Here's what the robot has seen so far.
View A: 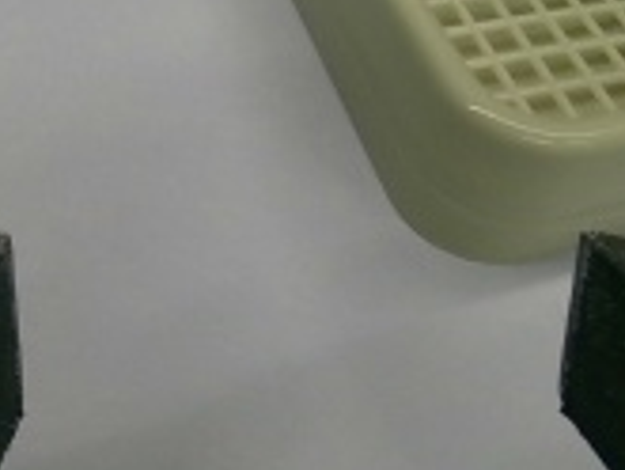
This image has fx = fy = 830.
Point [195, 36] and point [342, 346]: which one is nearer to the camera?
point [342, 346]
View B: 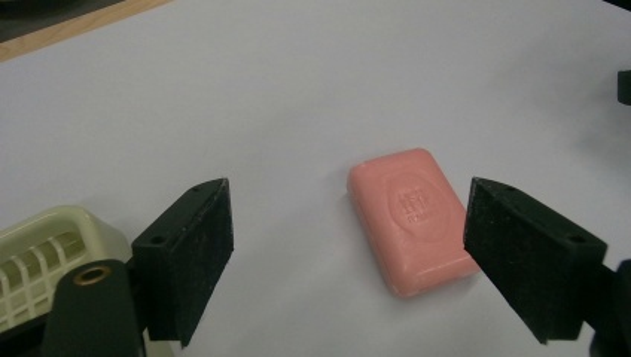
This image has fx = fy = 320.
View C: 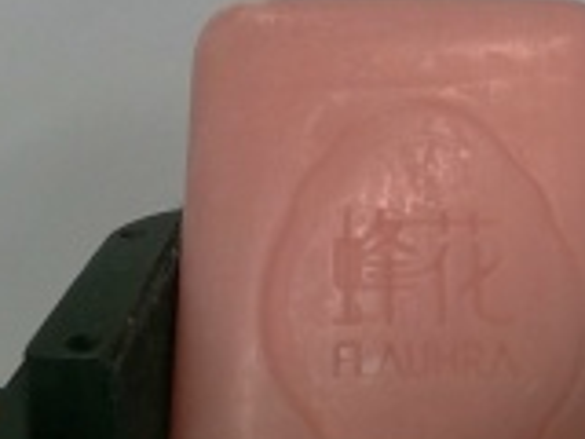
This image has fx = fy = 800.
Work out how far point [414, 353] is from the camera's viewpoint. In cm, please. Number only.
7.2
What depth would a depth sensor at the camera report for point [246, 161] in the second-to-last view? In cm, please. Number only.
22.2
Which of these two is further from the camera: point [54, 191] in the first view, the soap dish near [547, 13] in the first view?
soap dish near [547, 13] in the first view
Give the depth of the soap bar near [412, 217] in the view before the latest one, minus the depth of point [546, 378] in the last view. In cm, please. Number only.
9.8
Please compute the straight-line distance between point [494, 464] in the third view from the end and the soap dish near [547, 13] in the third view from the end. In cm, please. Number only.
9.7
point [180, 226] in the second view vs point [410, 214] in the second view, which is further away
point [410, 214] in the second view
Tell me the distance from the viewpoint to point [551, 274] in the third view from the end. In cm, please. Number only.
16.6
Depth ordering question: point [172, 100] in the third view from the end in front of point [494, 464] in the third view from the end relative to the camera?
No.
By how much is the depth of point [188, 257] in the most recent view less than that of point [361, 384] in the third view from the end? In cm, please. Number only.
6.6
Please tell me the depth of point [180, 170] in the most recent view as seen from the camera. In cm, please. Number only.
16.5
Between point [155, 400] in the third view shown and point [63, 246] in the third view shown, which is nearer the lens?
point [155, 400] in the third view shown
